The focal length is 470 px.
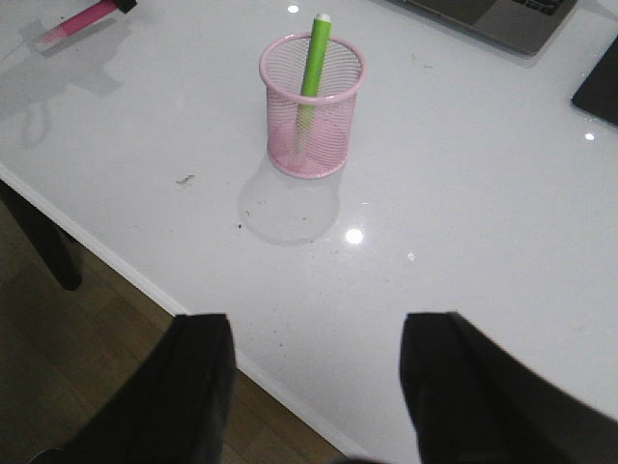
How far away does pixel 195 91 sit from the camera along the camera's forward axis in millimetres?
520

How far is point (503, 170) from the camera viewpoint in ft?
1.55

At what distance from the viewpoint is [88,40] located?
0.56m

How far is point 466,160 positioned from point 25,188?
420 mm

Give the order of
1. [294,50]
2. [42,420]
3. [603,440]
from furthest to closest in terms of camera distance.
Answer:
[42,420]
[294,50]
[603,440]

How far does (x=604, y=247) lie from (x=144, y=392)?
0.45 meters

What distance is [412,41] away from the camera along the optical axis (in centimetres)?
58.6

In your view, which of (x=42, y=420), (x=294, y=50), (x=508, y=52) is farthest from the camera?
(x=42, y=420)

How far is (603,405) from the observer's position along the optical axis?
0.34m

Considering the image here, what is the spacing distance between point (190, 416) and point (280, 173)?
387 mm

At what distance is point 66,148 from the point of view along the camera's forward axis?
466mm

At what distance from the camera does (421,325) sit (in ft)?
0.35

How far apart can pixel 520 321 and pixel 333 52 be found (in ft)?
0.91

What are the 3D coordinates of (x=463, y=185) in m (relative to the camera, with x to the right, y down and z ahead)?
(0.151, -0.034, 0.459)

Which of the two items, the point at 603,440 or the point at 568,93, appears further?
the point at 568,93

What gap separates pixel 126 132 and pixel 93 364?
814 mm

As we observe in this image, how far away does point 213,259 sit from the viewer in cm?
40.1

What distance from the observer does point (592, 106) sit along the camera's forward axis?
0.53m

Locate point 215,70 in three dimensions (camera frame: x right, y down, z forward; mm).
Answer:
(-102, -171, 541)

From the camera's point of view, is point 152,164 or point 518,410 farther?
point 152,164

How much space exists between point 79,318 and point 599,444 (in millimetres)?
1268

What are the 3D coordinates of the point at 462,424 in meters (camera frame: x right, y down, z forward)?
(0.025, 0.033, 0.078)
